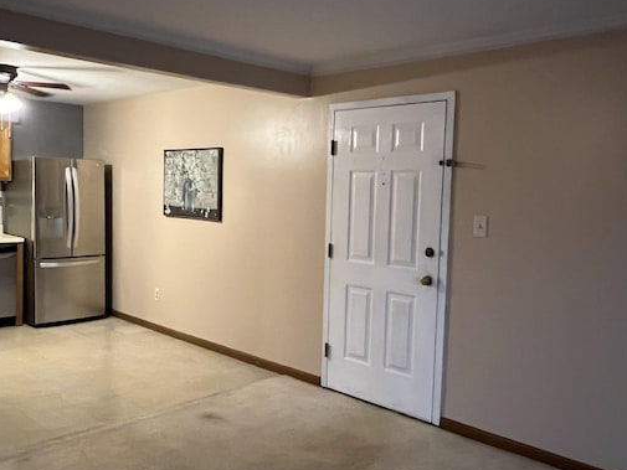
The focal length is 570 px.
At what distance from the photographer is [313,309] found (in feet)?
13.7

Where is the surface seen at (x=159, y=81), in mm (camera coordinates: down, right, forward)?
(-1282, -1282, 4738)

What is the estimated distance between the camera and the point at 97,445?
310 cm

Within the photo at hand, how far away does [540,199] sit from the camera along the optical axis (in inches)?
118

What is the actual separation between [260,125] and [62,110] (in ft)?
9.67

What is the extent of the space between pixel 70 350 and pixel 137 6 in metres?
3.24

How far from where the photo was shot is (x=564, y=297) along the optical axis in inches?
116

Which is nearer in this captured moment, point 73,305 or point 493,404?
point 493,404

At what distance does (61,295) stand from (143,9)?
3.78 metres

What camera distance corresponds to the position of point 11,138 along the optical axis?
583cm

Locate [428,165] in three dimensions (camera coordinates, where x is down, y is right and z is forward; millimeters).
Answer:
(-419, 695, 3434)

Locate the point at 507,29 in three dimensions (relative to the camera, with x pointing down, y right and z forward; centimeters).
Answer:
(-107, 101, 295)

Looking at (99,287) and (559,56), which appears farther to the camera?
(99,287)

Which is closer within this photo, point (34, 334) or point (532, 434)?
point (532, 434)

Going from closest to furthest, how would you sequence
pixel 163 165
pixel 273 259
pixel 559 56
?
pixel 559 56, pixel 273 259, pixel 163 165

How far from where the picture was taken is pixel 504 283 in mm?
3167

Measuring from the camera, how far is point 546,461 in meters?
3.03

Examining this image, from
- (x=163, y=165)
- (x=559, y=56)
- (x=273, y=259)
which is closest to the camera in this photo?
(x=559, y=56)

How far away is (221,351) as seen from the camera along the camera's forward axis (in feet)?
16.2

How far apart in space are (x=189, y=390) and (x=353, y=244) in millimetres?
1531

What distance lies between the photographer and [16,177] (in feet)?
18.7

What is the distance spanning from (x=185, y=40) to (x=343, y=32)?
91 centimetres

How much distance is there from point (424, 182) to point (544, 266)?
2.80 feet
